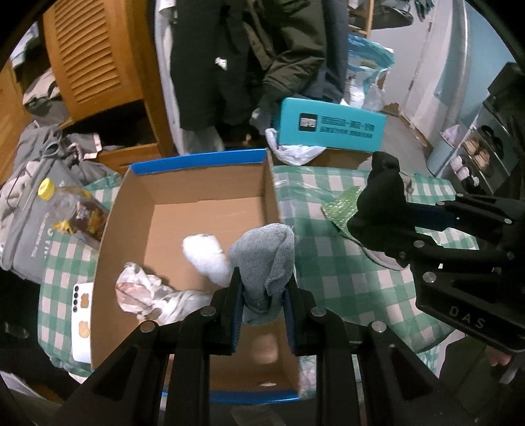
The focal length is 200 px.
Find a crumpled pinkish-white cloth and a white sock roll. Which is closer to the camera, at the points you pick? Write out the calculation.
Crumpled pinkish-white cloth: pixel (141, 292), depth ~ 21.8 cm
White sock roll: pixel (207, 256), depth ~ 26.9 cm
Comparison: 21.8 < 26.9
Answer: crumpled pinkish-white cloth
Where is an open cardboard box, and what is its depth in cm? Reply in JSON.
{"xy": [197, 183], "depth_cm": 32.0}
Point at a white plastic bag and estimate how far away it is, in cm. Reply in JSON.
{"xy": [292, 151], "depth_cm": 52.5}
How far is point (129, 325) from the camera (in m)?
0.215
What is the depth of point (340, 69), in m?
0.389
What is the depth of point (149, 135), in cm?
71.9
